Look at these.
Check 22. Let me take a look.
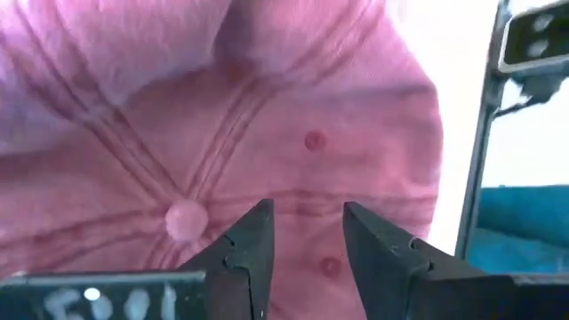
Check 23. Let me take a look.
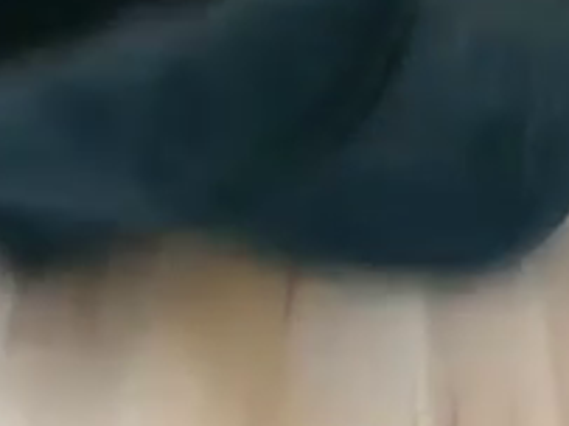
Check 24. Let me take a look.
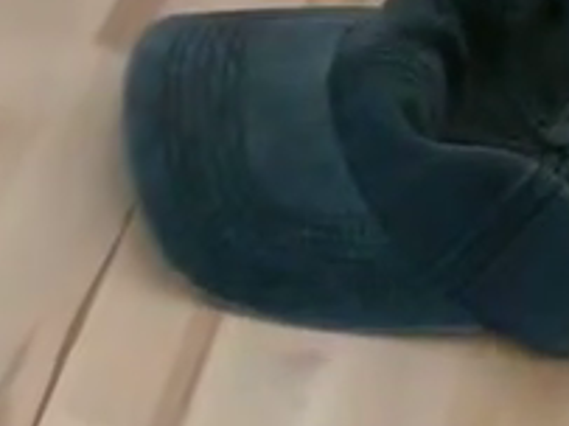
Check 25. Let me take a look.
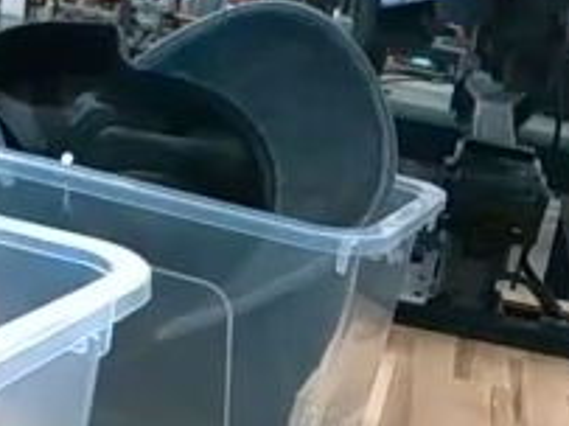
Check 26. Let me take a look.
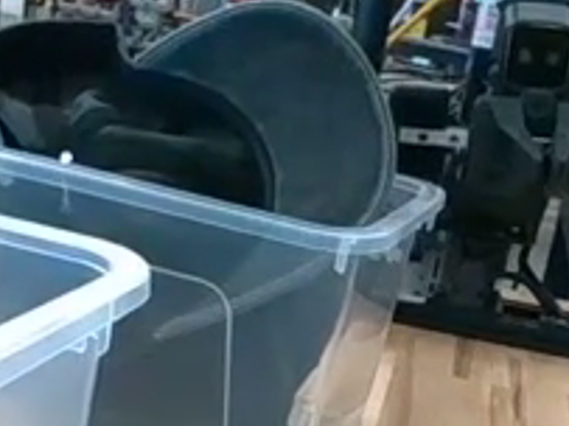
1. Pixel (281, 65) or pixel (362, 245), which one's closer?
Pixel (362, 245)
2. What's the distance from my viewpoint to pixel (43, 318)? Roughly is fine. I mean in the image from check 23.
About 0.34 m
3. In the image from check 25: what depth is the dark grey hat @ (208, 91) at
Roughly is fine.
About 0.47 m
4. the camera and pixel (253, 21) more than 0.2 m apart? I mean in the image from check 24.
Yes
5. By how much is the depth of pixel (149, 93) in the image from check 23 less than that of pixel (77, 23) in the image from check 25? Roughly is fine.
0.23 m
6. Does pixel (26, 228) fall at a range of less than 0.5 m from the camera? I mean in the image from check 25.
Yes
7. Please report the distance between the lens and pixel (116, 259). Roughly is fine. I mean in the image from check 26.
About 0.31 m
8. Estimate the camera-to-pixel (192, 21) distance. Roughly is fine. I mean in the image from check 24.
About 0.38 m
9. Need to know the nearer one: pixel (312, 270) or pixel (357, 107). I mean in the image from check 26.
Pixel (312, 270)
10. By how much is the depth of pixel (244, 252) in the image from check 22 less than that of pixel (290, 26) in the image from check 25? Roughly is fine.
0.41 m
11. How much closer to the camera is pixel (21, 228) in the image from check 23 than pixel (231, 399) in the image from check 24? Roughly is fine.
0.05 m
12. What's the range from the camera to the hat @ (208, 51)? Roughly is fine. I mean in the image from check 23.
About 0.28 m
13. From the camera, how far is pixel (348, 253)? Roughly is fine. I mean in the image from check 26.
About 0.38 m
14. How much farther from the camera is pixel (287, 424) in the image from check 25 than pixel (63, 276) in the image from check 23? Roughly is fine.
0.07 m
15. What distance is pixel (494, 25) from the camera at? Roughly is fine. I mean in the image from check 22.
About 0.23 m
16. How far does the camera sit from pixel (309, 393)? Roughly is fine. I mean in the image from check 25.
About 0.42 m
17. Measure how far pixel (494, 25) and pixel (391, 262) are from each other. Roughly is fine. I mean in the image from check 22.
About 0.25 m
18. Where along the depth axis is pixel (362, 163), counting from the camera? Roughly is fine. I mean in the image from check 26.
About 0.45 m
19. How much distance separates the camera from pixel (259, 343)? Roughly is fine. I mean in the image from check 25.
About 0.41 m
